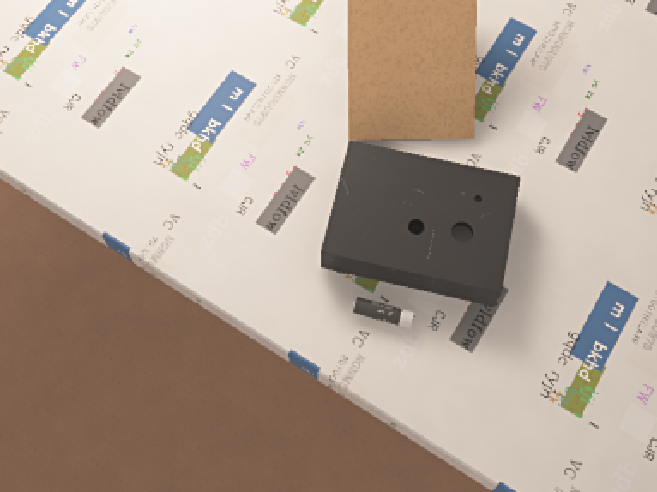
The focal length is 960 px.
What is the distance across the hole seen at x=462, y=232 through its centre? 0.018 m
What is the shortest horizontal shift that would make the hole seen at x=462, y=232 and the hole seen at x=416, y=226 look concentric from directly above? 0.039 m
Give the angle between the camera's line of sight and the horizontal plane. 69 degrees
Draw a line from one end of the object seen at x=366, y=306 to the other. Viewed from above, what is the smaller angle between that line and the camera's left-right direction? 16 degrees
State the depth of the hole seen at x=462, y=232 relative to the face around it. 0.007 m
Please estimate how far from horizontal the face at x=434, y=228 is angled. 0 degrees
